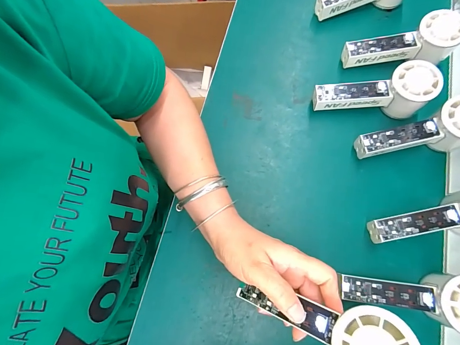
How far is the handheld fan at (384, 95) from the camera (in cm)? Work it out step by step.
Endpoints: (312, 110), (442, 75)
Physical size ≈ 18.2 cm
Apparent size = √((442 - 312)² + (110 - 75)²) = 135 px
Focal length ≈ 270 px
Distance from the camera = focal length · physical size / apparent size = 270 · 18.2 / 135 = 36.4 cm
